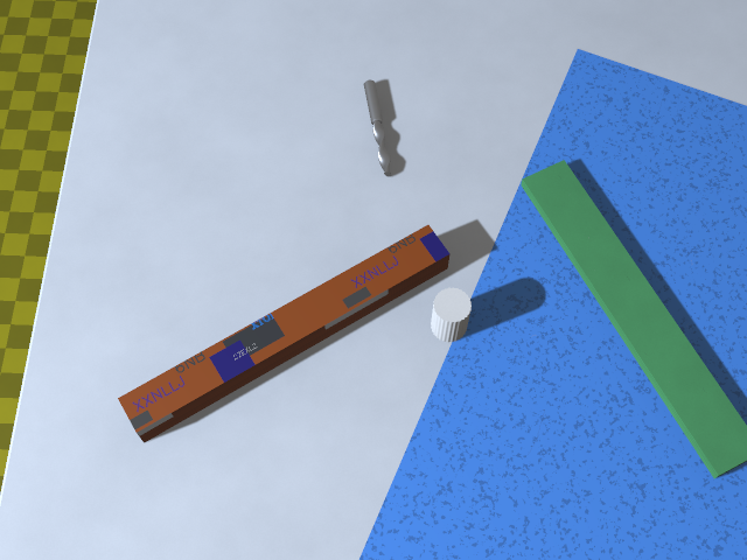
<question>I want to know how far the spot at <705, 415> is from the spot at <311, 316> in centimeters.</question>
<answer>22.6 centimetres</answer>
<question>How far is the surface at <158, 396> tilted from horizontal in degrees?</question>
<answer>0°</answer>
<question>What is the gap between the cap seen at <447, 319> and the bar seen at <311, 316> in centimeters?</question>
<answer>2.0 centimetres</answer>
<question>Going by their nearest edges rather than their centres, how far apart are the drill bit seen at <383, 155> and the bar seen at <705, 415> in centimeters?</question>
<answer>8.1 centimetres</answer>
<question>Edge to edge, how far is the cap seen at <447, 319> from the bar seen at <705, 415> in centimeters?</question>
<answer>7.5 centimetres</answer>
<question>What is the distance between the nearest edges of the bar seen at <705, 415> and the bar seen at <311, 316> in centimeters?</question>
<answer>6.8 centimetres</answer>
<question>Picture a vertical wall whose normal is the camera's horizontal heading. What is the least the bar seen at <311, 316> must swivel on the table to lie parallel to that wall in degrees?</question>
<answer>32°</answer>
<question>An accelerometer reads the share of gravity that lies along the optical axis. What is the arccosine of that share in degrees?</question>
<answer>25°</answer>
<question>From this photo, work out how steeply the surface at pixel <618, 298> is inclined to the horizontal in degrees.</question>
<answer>0°</answer>
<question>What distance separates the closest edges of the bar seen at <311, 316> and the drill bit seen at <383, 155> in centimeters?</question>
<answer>4.9 centimetres</answer>
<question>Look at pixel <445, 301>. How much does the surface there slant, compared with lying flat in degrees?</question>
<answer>0°</answer>
